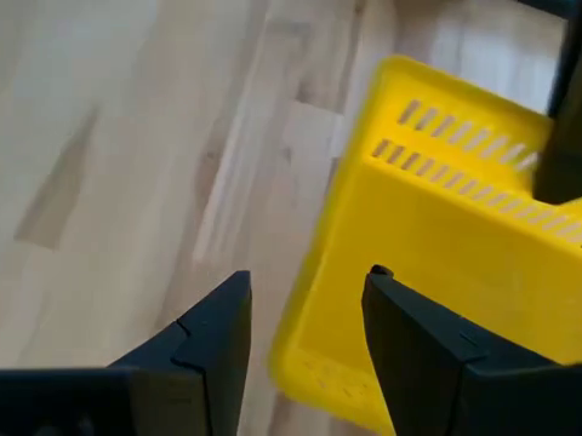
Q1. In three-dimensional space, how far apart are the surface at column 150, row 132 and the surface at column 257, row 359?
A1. 191 mm

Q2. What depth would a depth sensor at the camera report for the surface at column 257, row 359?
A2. 289 mm

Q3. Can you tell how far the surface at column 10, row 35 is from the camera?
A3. 293 mm

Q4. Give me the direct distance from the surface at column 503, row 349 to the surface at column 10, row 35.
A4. 377 mm

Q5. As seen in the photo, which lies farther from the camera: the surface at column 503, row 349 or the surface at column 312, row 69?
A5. the surface at column 312, row 69

